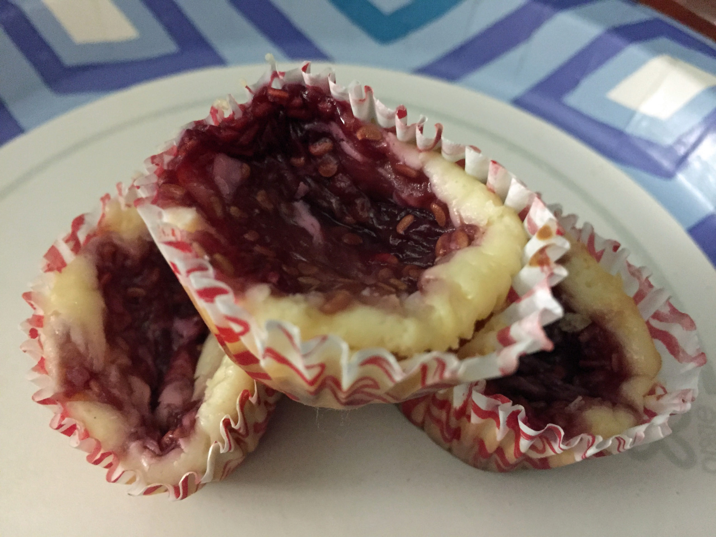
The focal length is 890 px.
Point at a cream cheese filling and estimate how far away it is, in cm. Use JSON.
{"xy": [89, 338], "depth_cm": 15.5}
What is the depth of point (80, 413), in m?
0.151
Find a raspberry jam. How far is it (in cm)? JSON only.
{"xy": [309, 201], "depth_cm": 15.5}
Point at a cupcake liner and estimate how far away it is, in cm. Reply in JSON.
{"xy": [327, 352], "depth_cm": 13.0}
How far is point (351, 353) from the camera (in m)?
0.131
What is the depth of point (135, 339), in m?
0.163
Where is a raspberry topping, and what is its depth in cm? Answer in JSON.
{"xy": [141, 346], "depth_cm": 16.4}
